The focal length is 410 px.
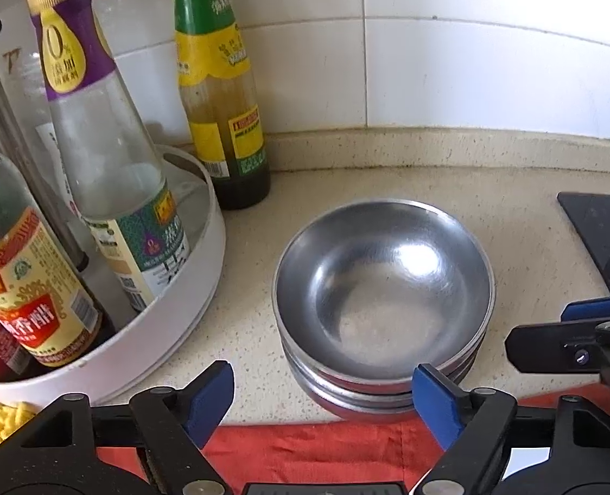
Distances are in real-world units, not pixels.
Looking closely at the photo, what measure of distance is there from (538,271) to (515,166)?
6.65 inches

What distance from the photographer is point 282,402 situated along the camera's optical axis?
0.827 feet

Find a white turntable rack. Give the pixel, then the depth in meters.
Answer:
[121, 355], 0.238 meters

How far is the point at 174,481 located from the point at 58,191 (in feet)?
1.077

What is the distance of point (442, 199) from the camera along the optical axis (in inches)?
15.38

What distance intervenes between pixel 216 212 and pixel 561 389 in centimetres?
29.4

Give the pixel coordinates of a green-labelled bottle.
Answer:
(218, 90)

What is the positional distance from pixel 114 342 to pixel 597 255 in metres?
0.404

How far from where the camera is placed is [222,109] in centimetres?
33.0

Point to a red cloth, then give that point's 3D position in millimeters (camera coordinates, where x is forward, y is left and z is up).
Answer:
[316,445], at (224, -6, -119)

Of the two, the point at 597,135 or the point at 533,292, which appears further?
the point at 597,135

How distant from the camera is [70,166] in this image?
0.652 ft

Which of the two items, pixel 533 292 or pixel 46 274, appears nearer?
pixel 46 274

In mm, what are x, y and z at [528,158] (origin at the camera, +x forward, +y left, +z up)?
(416, -260, 109)

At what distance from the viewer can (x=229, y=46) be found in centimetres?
30.2

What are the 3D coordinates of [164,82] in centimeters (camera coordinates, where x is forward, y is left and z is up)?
(39.0, 15.0, 17.8)

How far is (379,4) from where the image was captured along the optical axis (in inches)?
13.07

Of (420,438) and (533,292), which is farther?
(533,292)

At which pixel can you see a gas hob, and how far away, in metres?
[592,229], 0.333 metres

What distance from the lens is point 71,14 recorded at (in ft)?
0.486

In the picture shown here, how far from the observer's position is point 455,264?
212mm
